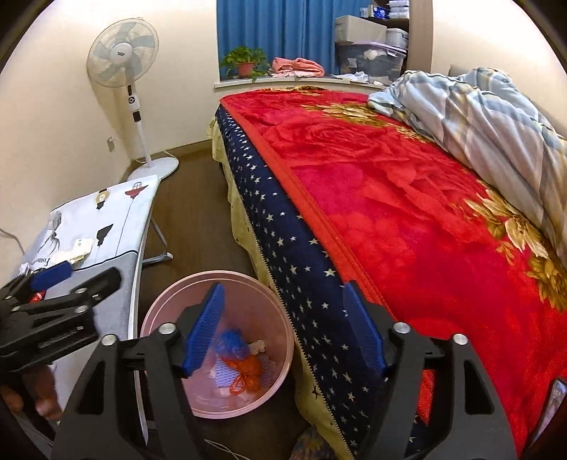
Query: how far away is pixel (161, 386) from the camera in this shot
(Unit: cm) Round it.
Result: It's about 4 cm away.
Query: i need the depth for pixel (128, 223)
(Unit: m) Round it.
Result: 0.40 m from the camera.
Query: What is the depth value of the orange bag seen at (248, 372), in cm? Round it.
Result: Somewhere near 42 cm.
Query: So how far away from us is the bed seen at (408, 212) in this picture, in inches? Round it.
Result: Somewhere near 8 in.
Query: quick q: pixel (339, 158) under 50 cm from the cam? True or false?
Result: true
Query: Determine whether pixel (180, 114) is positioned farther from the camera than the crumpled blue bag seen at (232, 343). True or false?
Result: true
